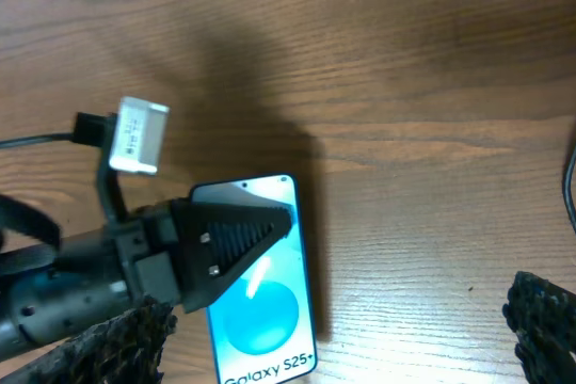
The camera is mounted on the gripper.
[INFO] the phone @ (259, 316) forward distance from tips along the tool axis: 12.1 centimeters.
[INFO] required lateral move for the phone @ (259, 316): Left.
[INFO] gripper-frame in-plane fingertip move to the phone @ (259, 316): Left 4.7 centimeters, down 11.9 centimeters.
